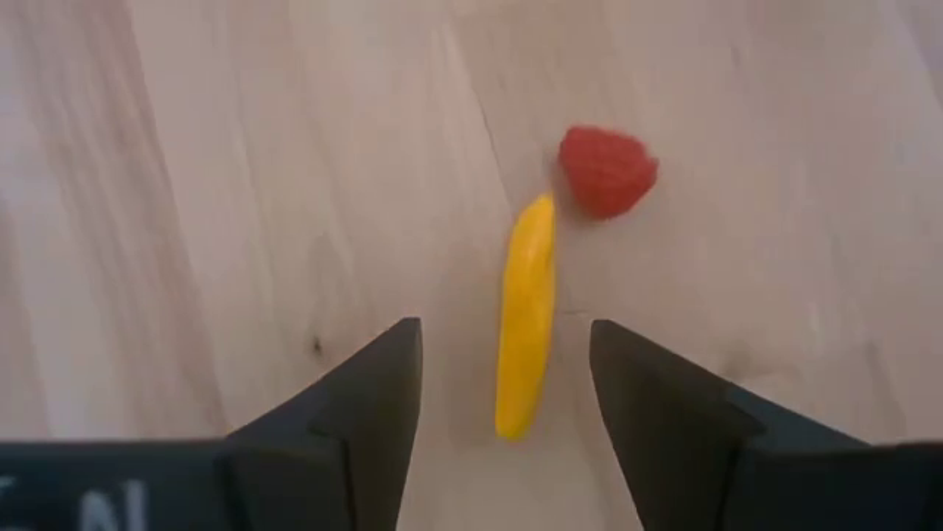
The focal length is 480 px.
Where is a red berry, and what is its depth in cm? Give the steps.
Position in the image: (604, 170)
Endpoints: (567, 133), (637, 202)
Size in the image = sqrt((637 - 567)^2 + (202 - 133)^2) = 98 px
Physical size: about 2.9 cm
Depth = focal length * physical size / size in the image = 480 * 2.9 / 98 = 14.2 cm
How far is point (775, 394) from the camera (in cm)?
13.7
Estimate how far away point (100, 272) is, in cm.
13.8
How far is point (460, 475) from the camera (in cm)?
13.1
